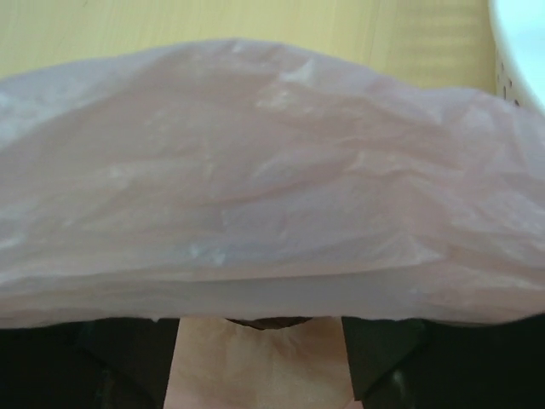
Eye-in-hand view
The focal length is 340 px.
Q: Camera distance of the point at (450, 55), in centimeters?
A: about 17.2 cm
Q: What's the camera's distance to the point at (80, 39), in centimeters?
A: about 25.2 cm
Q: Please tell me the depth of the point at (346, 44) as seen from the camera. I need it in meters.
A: about 0.189 m
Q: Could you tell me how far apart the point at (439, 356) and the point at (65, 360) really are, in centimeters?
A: about 6.4 cm
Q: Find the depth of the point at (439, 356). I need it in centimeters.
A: about 5.3 cm
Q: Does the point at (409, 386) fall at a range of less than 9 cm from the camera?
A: yes
